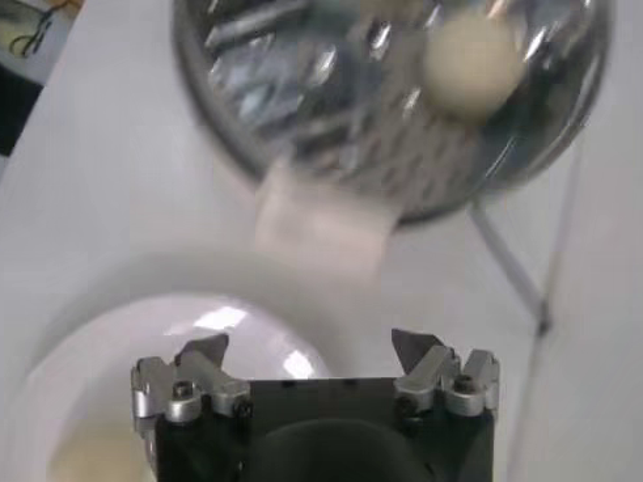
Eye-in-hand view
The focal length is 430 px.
| proximity winner the steamer at 311,91 vs the plate at 75,367 | steamer |
| range to the spot at pixel 637,74 (metres) | 0.532 |
| the spot at pixel 13,33 camera depth (metres) | 0.979 |
